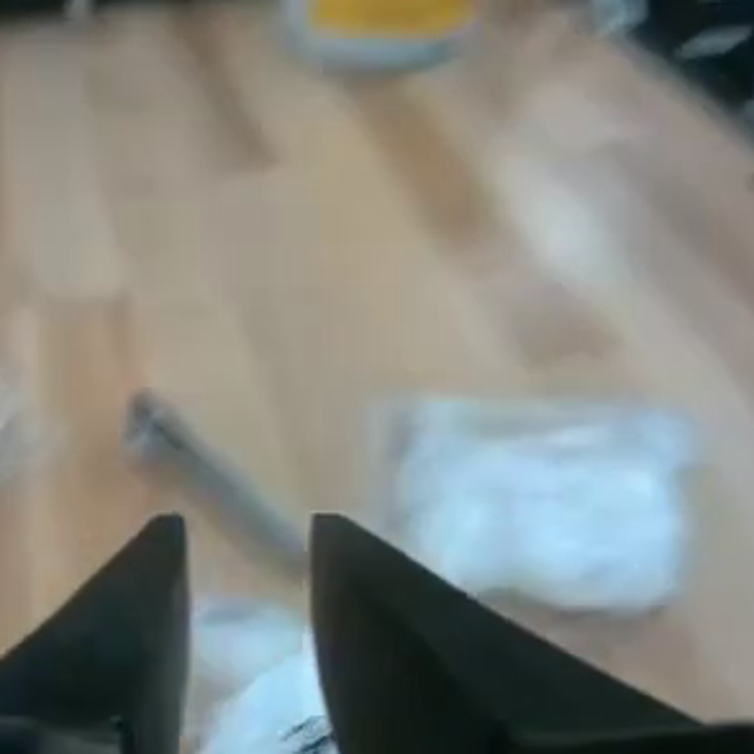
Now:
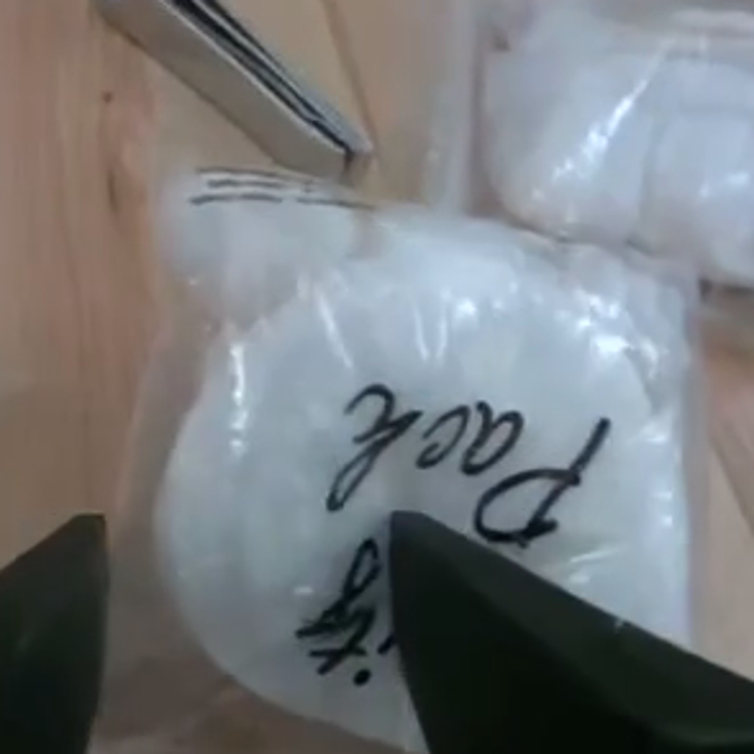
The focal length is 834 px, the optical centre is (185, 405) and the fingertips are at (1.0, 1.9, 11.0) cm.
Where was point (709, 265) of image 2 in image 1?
[557, 601]
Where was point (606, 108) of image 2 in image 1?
[475, 501]
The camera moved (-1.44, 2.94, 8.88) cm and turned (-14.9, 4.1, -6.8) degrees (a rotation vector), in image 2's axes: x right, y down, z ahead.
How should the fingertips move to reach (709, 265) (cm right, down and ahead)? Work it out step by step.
In image 1: (557, 601)
Lens distortion: small
With the camera's turn undone = (557, 601) rotated by (14.9, -4.1, 6.8) degrees = (465, 415)
Parallax in x = 465 - 709 = -244 px
Pixels from centre = 465 - 185 = 280 px
Depth = (focal length × move right - pixels from centre × move ahead) / parallax = (834 × (-1.44) - 280 × 8.88) / (-244) = (-1200.96 - 2486.4) / (-244) = -3687.36 / (-244) = 15.1 cm
Right of the camera = (x - centre x) × depth / focal length = (709 - 185) × 15.1 / 834 = 9.5 cm
Down from the camera = (y - centre y) × depth / focal length = (265 - 405) × 15.1 / 834 = -2.5 cm
From the fingertips = (right, down, depth) - fingertips = (9.5, -2.5, 15.1) - (1.0, 1.9, 11.0) = (8.5, -4.4, 4.1) cm
Between the fingers? no
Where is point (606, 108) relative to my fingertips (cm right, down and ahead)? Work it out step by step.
In image 1: (475, 501)
Lens distortion: small
With the camera's turn undone = (475, 501) rotated by (14.9, -4.1, 6.8) degrees = (409, 313)
Parallax in y = 313 - 108 = 205 px
Pixels from centre = 313 - 405 = -92 px
Depth = (focal length × move down - pixels from centre × move ahead) / parallax = (834 × 2.94 - (-92) × 8.88) / 205 = (2451.96 - (-816.96)) / 205 = 3268.92 / 205 = 15.9 cm
Right of the camera = (x - centre x) × depth / focal length = (606 - 185) × 15.9 / 834 = 8.0 cm
Down from the camera = (y - centre y) × depth / focal length = (108 - 405) × 15.9 / 834 = -5.7 cm
From the fingertips = (right, down, depth) - fingertips = (8.0, -5.7, 15.9) - (1.0, 1.9, 11.0) = (7.0, -7.6, 4.9) cm
Between the fingers? no
